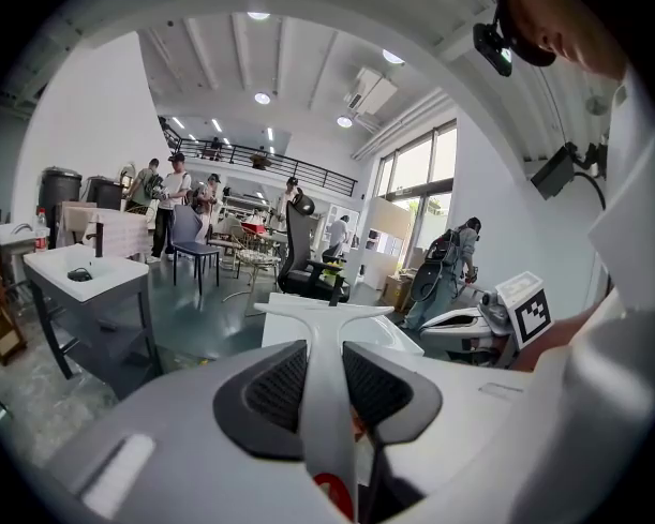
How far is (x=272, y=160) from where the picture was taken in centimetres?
583.7

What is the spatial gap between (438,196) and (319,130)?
17.949 ft

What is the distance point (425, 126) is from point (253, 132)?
6.451 meters

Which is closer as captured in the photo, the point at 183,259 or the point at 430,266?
the point at 430,266

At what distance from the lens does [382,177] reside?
216.14 inches

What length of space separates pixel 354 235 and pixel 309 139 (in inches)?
174.61

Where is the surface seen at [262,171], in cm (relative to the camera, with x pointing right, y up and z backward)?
(-247.2, 345.0, -544.6)

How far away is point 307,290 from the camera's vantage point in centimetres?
107.5

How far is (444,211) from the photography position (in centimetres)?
292.3

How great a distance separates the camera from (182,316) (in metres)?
0.953

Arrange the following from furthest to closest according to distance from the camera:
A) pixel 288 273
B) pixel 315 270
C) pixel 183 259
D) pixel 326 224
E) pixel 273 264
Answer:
pixel 326 224, pixel 183 259, pixel 273 264, pixel 288 273, pixel 315 270

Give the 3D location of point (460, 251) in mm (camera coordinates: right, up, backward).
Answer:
(1447, 121, -1480)

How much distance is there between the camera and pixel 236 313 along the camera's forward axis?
1.271 metres

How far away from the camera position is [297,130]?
5466 mm

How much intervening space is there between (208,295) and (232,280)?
0.533m

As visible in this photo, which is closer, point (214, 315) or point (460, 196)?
point (214, 315)

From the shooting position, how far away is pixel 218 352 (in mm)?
802
